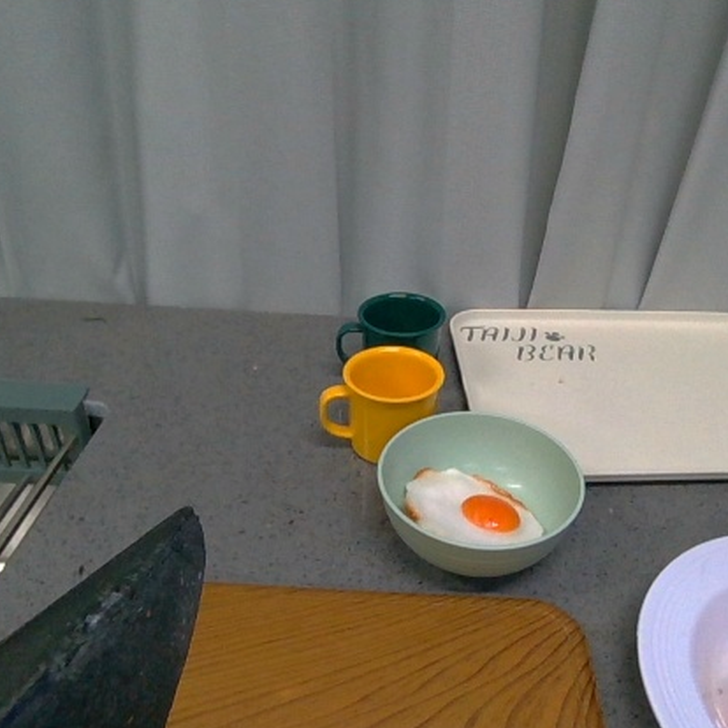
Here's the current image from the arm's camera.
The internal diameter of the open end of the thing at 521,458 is 12.6 cm.
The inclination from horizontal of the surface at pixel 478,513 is 6 degrees.
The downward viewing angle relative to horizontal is 30 degrees.
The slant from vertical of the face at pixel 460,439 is 30 degrees.
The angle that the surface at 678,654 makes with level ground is 13 degrees.
